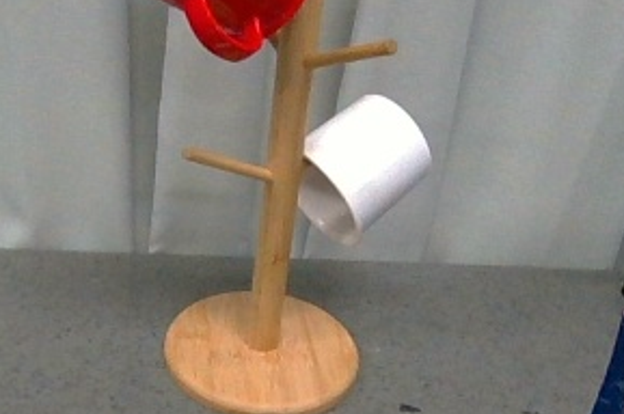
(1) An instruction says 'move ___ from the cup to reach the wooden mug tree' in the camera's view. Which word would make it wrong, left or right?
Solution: Right
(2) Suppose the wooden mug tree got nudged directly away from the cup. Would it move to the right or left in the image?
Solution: Left
